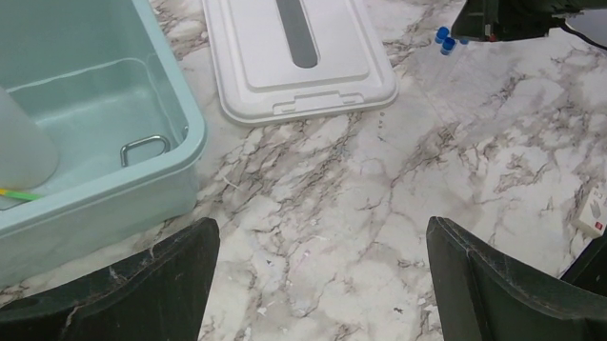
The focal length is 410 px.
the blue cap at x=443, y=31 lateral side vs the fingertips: right
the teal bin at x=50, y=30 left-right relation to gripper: left
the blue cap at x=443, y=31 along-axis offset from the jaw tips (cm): 33.9
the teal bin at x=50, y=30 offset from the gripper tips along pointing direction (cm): 25.5
